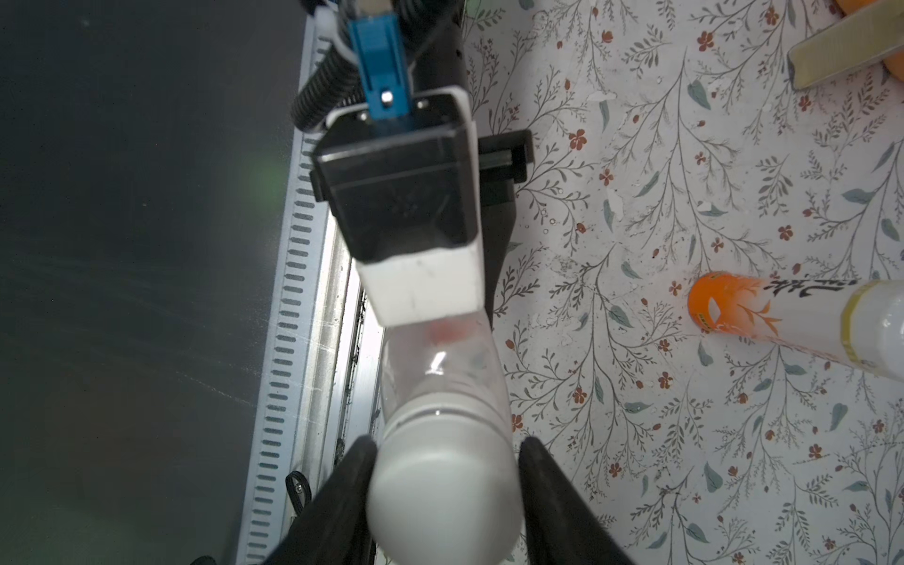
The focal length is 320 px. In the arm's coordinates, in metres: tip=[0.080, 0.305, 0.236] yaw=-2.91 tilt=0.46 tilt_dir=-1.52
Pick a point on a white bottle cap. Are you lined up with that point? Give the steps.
White bottle cap: at (442, 490)
Where the gripper would land: (450, 457)
Gap right in the image ~ -0.004 m
Gap up in the image ~ 0.005 m, ignoring height (the point only appears below the landing spot because of the viewpoint)
Image right, in the arm's axes = (cos(yaw), sin(yaw)) = (cos(-2.91), sin(-2.91)) = (-0.973, -0.230)
Image up, in the arm's axes = (-sin(yaw), cos(yaw)) = (0.230, -0.973)
Move = gap right * image right + gap up * image up = -0.004 * (-0.973, -0.230) + 0.005 * (0.230, -0.973) = (0.005, -0.004) m
Goal = tip + move = (0.080, 0.305) + (0.005, -0.004) = (0.085, 0.301) m
Distance to move = sqrt(0.005**2 + (-0.004)**2) = 0.006 m
Lined up (within 0.02 m)? 0.006 < 0.02, so yes
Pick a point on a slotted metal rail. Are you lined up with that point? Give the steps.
Slotted metal rail: at (285, 343)
Where the gripper would land: (450, 457)
Gap right in the image ~ -0.143 m
Gap up in the image ~ -0.013 m, ignoring height (the point only appears above the landing spot because of the viewpoint)
Image right, in the arm's axes = (cos(yaw), sin(yaw)) = (cos(-2.91), sin(-2.91)) = (-0.973, -0.230)
Image up, in the arm's axes = (-sin(yaw), cos(yaw)) = (0.230, -0.973)
Move = gap right * image right + gap up * image up = -0.143 * (-0.973, -0.230) + (-0.013) * (0.230, -0.973) = (0.136, 0.046) m
Goal = tip + move = (0.080, 0.305) + (0.136, 0.046) = (0.216, 0.351) m
Distance to move = sqrt(0.136**2 + 0.046**2) = 0.144 m
Lined up (within 0.02 m)? 0.144 >= 0.02, so no
